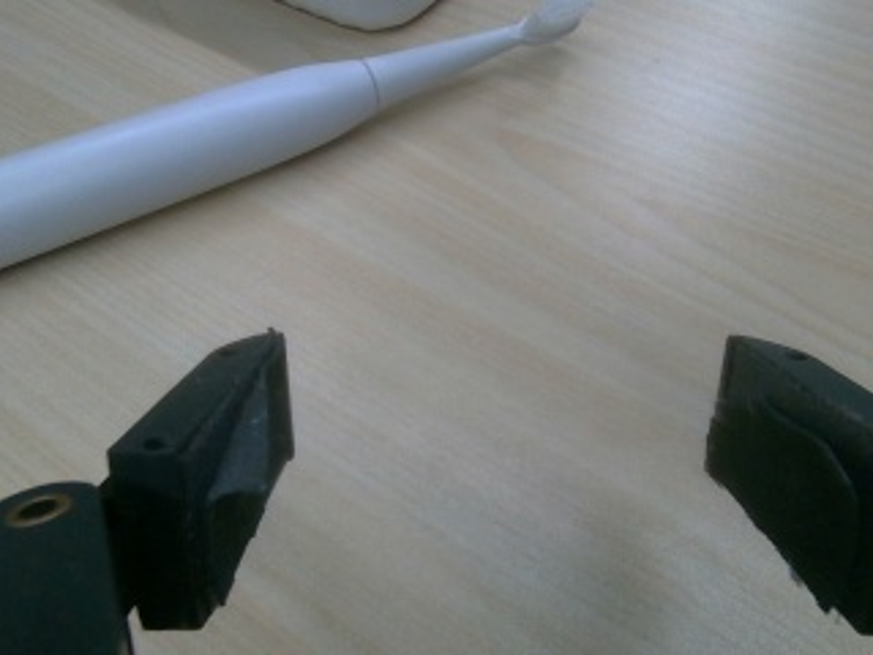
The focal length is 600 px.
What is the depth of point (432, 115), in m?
0.197
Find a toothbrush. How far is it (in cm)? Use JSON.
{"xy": [140, 151], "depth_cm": 15.9}
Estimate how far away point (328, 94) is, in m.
0.175
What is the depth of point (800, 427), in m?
0.077
